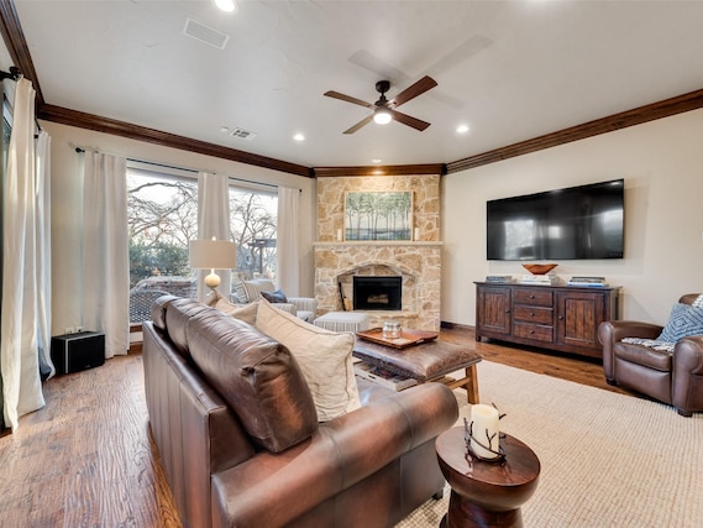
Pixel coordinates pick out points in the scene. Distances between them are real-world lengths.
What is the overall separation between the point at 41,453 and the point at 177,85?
3037 millimetres

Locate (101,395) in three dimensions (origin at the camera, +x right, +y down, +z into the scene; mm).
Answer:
(-2139, 1124, 2813)

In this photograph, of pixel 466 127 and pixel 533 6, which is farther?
pixel 466 127

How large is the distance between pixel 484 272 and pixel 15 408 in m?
5.36

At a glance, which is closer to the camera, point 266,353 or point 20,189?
point 266,353

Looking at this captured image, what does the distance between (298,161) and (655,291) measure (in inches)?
200

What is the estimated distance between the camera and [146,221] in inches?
170

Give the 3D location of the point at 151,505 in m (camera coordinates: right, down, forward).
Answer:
(-0.96, 1.16, 1.57)

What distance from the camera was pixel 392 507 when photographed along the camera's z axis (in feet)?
4.22

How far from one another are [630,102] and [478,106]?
1598 millimetres

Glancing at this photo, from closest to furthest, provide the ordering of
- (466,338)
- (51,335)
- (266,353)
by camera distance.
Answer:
(266,353) → (51,335) → (466,338)

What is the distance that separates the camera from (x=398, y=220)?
5653 mm

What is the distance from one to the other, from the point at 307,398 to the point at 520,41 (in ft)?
9.52

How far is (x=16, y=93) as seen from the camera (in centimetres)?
234

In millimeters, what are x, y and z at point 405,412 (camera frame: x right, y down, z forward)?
(219, 592, 1284)

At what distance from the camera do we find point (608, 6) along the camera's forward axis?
209 centimetres

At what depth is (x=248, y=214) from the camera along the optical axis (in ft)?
17.2

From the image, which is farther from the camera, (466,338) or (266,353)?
(466,338)

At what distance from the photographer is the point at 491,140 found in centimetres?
447

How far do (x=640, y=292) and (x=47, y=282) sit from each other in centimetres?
625

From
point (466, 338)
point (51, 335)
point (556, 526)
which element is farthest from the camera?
point (466, 338)

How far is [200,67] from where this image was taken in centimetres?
279

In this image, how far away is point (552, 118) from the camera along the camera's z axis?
3764 millimetres
